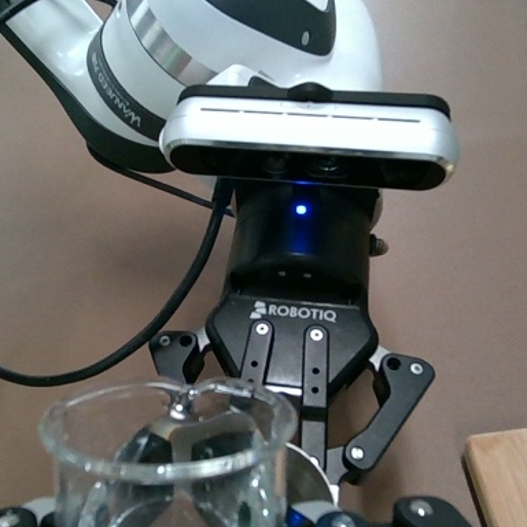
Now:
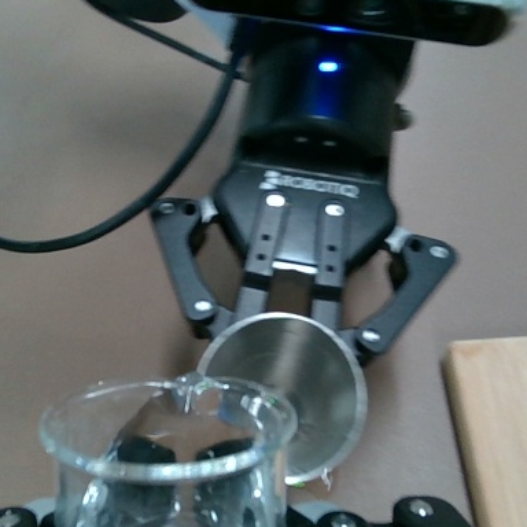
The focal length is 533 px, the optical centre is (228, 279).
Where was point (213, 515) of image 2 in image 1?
moved
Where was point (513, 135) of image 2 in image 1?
[505, 235]
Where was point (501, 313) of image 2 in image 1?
[516, 405]
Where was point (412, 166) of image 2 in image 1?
[413, 271]
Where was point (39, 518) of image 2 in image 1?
on the gripper
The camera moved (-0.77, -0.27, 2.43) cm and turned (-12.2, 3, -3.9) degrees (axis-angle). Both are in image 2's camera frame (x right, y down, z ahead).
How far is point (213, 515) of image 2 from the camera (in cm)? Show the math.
Same point in image 1: it moved, so can't triangulate
Estimated depth ~ 10.7 cm
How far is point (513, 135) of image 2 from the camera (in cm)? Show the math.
Same point in image 1: (505, 235)
Lens distortion: small
Without the rotation = (505, 235) rotated by (12.2, -3, 3.9) degrees = (486, 138)
Disparity in x = 486 - 513 = -27 px
Pixels from centre = 486 - 228 = 258 px
Depth = (focal length * move right - pixels from centre * move ahead) / disparity = (533 * (-0.77) - 258 * 2.43) / (-27) = (-410.41 - 626.94) / (-27) = -1037.35 / (-27) = 38.4 cm
